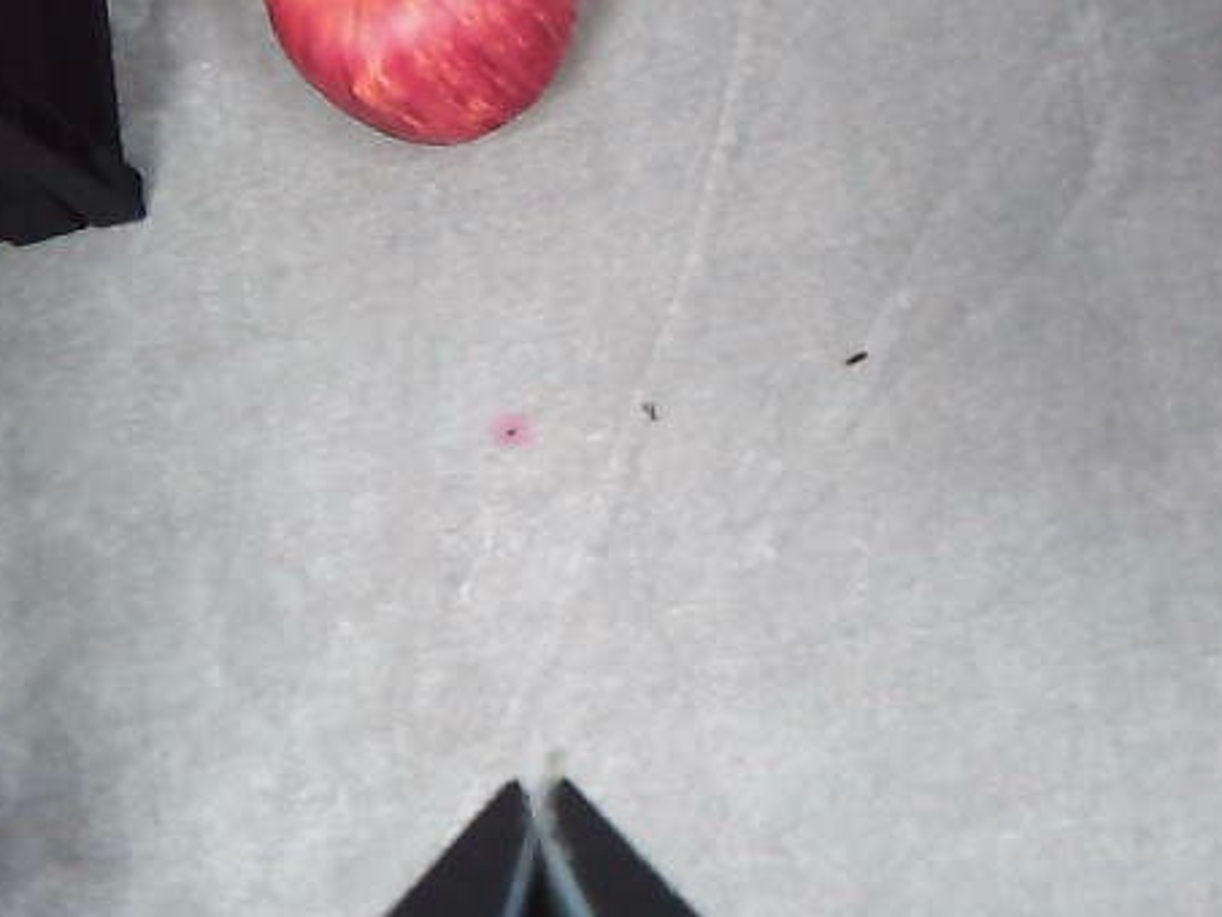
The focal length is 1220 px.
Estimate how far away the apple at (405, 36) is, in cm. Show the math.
Real size ≈ 6.9 cm
Edges: (277, 36), (569, 36)
Apparent size = 569 - 277 = 292 px
Depth = focal length × real size / apparent size = 1220 × 6.9 / 292 = 28.8 cm
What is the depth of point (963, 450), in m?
0.293
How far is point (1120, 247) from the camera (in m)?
0.288
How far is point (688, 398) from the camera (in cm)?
31.0
